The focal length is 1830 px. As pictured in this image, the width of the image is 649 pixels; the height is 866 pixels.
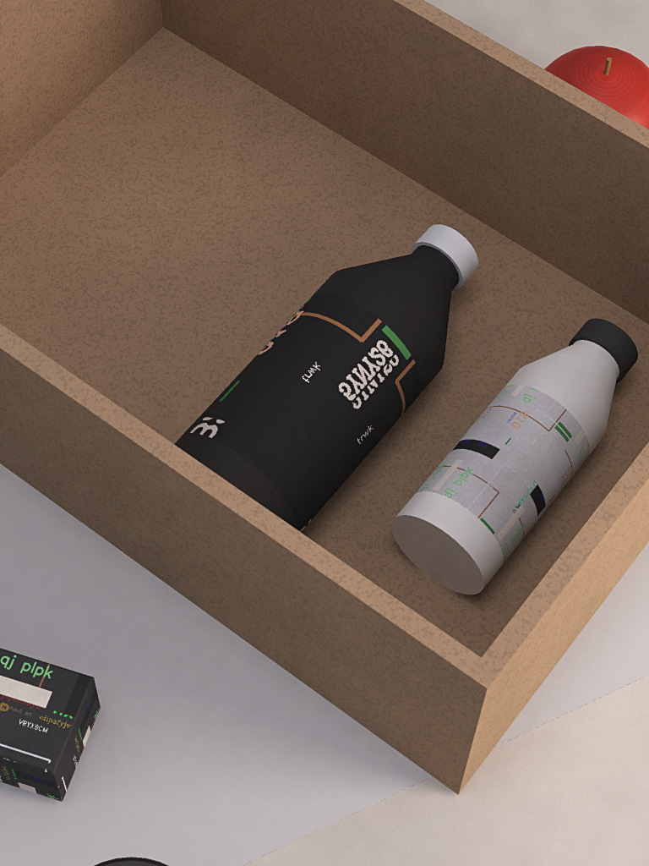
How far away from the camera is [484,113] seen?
856mm

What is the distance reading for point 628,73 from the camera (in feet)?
2.93

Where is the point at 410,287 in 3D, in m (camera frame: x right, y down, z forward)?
(0.039, -0.066, 0.825)

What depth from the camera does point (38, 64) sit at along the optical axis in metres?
0.90

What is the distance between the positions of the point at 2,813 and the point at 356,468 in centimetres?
22.3

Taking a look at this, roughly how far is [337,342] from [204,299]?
0.11 m

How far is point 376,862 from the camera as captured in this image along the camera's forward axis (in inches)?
29.93

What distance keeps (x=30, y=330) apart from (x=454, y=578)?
0.24m

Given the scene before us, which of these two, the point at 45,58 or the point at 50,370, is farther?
the point at 45,58

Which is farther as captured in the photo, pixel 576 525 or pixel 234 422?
pixel 576 525

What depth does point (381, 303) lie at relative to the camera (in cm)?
81.5

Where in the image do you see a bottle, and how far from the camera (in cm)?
(334, 379), 79.6 cm

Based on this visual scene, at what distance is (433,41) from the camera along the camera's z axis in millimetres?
842

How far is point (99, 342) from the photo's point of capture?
2.887 ft

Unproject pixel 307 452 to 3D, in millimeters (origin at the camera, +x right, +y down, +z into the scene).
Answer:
(-7, 8, 784)

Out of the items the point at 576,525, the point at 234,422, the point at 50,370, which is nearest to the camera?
the point at 50,370

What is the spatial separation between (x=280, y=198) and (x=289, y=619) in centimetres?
26.2

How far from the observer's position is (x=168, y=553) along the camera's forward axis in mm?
789
